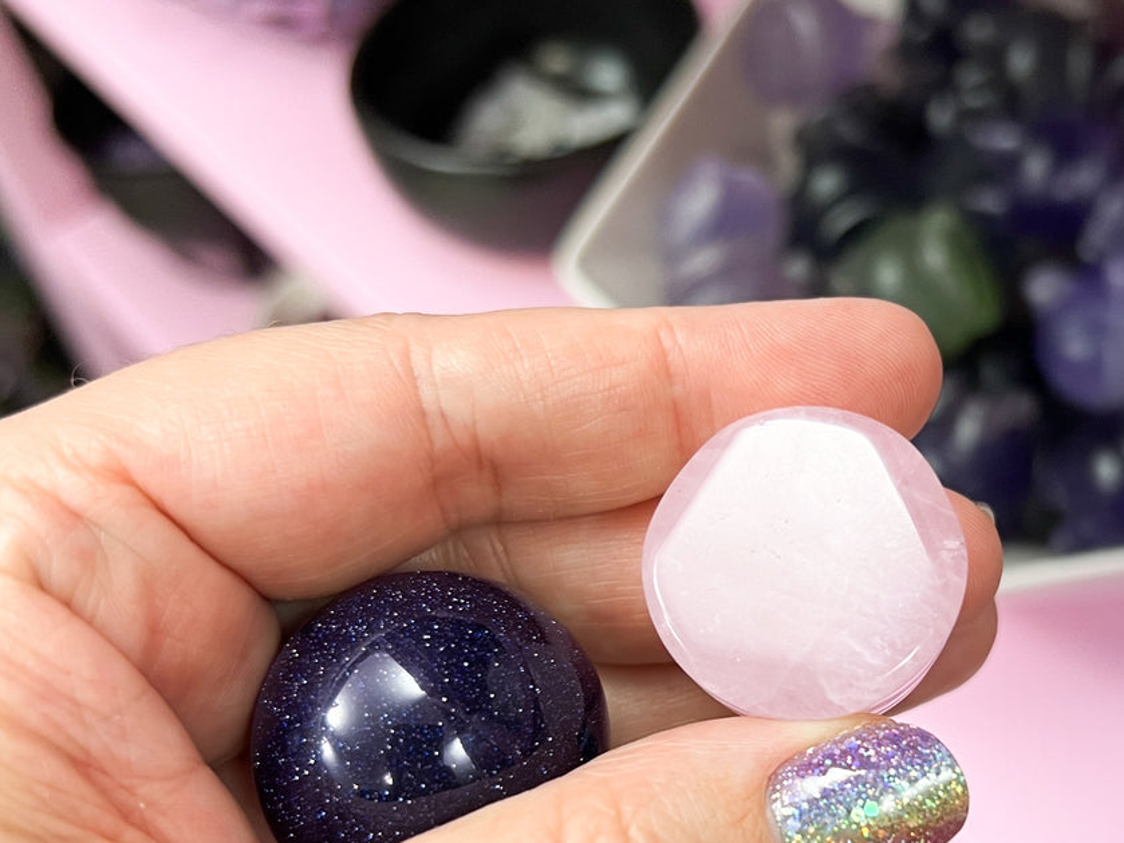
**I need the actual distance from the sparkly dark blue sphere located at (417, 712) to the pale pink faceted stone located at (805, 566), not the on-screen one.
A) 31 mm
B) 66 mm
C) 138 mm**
A)

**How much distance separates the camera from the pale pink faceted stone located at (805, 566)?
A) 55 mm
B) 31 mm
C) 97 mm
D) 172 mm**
D)

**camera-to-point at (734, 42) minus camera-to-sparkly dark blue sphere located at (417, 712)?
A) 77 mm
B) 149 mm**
A)

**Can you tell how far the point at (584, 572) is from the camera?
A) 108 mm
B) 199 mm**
B)

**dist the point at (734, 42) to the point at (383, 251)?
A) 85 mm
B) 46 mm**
B)

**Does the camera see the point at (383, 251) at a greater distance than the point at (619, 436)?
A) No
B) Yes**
B)

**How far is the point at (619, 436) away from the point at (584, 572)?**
14 mm.

